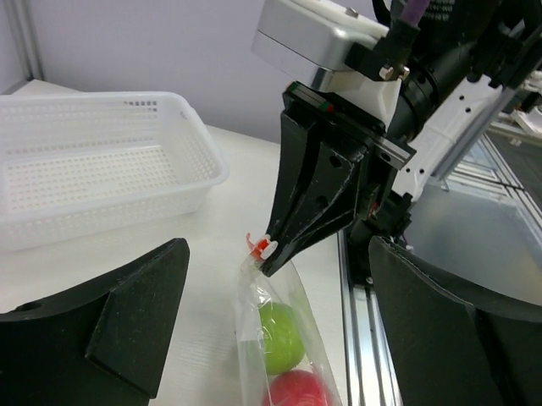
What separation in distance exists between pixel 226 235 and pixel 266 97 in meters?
0.36

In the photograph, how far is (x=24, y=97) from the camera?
1.700 ft

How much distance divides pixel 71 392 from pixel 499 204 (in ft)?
3.33

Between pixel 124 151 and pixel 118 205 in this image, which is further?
pixel 124 151

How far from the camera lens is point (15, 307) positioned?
15.82 inches

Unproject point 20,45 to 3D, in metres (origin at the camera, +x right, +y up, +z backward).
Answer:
(-0.549, 0.342, -0.706)

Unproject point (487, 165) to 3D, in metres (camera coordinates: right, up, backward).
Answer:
(0.649, 0.117, -1.003)

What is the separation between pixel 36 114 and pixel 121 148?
0.469 ft

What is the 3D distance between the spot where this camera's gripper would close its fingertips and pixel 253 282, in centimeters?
10.3

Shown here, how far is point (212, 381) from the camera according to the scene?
401 mm

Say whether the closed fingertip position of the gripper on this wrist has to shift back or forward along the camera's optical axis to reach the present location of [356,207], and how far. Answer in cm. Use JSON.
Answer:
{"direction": "forward", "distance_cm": 7.7}

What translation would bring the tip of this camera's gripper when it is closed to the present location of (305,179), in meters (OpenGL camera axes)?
(0.018, 0.034, -0.057)

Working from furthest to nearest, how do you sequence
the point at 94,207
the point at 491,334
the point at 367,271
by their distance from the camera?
the point at 367,271
the point at 94,207
the point at 491,334

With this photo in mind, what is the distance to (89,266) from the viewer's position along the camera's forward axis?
1.519 feet

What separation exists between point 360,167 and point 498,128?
4.215 ft

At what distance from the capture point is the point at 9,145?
538mm

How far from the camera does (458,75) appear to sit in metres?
0.22

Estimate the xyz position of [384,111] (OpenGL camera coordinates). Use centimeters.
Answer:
(5.4, 4.6, -16.3)

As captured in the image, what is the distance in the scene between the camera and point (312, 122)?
0.18m

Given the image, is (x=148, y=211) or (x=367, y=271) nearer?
(x=148, y=211)

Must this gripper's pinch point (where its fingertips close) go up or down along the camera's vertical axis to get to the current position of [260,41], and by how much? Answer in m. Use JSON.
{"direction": "up", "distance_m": 0.087}

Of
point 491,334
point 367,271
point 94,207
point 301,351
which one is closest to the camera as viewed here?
point 491,334

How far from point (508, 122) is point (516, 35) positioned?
123.1 cm

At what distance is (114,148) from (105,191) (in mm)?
113

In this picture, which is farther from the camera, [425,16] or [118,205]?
[118,205]

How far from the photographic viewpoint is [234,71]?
2.380 feet

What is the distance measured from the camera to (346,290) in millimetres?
548
